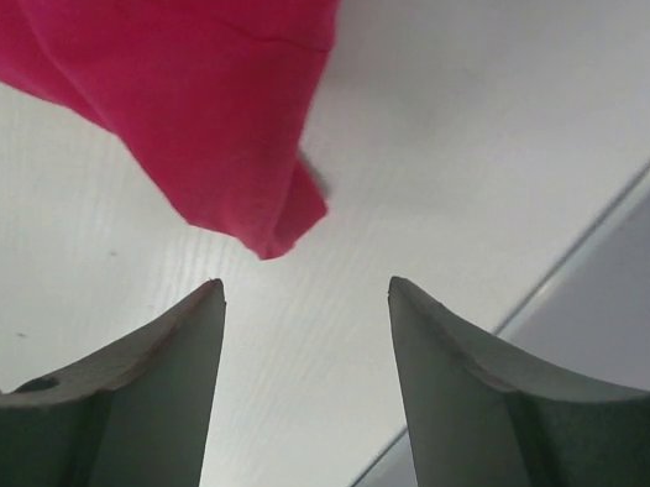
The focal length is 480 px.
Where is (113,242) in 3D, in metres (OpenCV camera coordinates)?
(-0.096, -0.001, 0.213)

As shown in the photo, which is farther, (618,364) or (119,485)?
(618,364)

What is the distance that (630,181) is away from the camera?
0.666 ft

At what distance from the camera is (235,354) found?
0.257m

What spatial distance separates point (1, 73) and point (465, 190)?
0.182 meters

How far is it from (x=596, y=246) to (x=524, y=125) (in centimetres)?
8.5

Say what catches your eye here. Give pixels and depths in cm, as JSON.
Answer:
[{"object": "metal frame rail", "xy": [607, 228], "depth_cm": 22.6}]

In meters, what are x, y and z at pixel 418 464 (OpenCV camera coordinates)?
(0.022, 0.052, 0.115)

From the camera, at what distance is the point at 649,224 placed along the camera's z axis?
0.217m

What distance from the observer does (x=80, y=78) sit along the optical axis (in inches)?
6.31

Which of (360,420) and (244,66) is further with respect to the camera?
(360,420)

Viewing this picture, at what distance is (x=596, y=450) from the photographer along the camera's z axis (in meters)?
0.048

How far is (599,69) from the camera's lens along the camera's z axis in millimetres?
172

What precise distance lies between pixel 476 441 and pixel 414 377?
4.2cm

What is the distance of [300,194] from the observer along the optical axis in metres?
0.197

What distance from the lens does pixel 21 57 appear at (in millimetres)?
158

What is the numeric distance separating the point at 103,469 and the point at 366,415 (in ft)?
0.811

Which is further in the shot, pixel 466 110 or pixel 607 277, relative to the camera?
pixel 607 277
